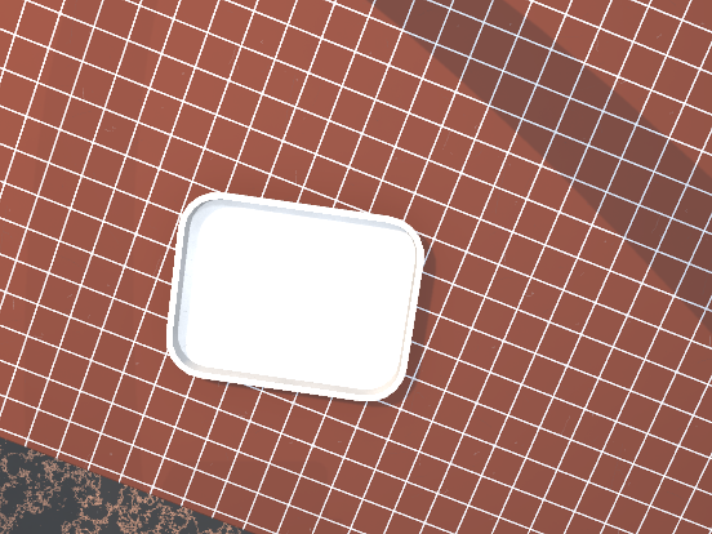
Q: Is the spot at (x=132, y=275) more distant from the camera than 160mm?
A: yes
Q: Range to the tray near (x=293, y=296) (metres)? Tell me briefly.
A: Relative to the camera, the tray near (x=293, y=296) sits at a depth of 0.390m.
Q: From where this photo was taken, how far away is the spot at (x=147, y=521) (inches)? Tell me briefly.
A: The camera sees the spot at (x=147, y=521) at a depth of 43.3in.
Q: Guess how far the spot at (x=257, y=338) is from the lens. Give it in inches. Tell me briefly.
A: In this image, the depth of the spot at (x=257, y=338) is roughly 15.5in.
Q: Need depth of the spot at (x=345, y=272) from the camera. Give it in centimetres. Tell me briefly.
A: The distance from the camera to the spot at (x=345, y=272) is 38.8cm.
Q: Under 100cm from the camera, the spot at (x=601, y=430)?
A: yes
